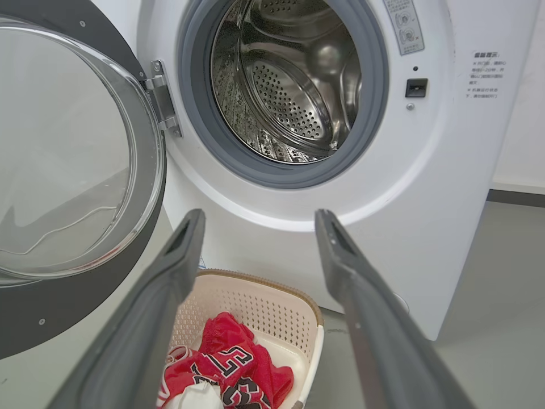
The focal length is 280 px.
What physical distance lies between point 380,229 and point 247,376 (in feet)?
1.10

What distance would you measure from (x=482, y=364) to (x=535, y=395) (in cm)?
8.4

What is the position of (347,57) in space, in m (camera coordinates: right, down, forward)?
(0.182, -0.363, 0.692)

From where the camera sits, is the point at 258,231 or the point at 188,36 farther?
the point at 258,231

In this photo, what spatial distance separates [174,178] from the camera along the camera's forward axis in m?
0.60

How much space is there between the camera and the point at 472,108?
1.037 feet

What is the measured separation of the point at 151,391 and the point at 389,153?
406 millimetres

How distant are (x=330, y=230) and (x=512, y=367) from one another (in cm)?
66.0

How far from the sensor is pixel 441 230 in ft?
1.36

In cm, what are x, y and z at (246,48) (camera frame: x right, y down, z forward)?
(-7.6, -44.6, 78.4)

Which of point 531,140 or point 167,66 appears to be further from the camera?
point 531,140

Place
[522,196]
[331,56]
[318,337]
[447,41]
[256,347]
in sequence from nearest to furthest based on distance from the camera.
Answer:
[447,41] < [318,337] < [256,347] < [331,56] < [522,196]

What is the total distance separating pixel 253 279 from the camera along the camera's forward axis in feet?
1.81

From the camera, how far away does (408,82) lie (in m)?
0.34

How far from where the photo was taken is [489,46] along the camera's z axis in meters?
0.28

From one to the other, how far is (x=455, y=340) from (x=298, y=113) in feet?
2.16

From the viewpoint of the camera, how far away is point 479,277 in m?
0.69

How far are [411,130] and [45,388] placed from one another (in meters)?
0.85

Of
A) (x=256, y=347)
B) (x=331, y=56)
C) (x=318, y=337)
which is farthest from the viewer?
(x=331, y=56)

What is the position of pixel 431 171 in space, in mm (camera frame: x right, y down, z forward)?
(205, -43, 373)

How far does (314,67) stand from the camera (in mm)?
738

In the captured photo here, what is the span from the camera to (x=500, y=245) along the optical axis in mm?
770

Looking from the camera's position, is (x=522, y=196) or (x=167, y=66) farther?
(x=522, y=196)
